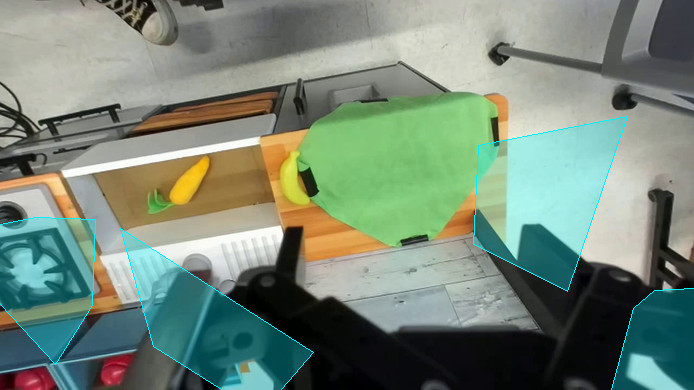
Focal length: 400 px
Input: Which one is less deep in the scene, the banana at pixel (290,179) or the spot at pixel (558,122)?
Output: banana at pixel (290,179)
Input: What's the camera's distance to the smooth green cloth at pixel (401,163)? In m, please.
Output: 0.671
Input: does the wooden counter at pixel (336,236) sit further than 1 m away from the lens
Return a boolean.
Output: false
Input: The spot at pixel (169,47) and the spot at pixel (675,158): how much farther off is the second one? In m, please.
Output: 0.377
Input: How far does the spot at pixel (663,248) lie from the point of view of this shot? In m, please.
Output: 1.629
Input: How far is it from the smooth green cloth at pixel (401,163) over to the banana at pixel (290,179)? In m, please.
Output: 0.188
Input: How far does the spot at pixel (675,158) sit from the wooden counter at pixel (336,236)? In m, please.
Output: 1.474
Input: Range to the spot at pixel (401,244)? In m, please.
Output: 0.742
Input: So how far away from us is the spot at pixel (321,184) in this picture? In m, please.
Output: 0.667
